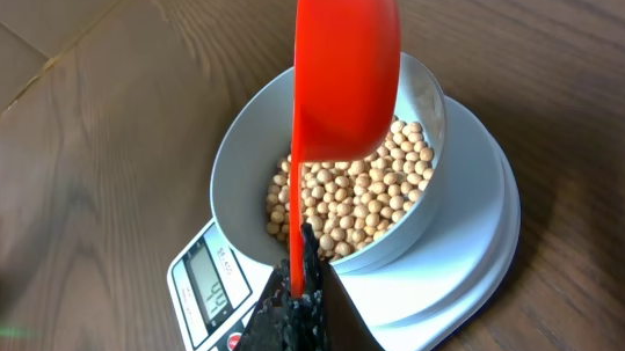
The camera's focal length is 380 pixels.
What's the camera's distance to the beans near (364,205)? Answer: 7.5 in, roughly.
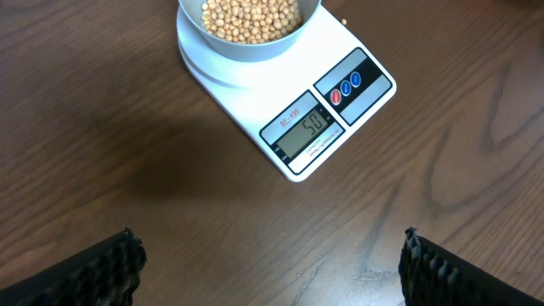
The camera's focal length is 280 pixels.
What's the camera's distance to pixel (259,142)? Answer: 10.2 in, roughly.
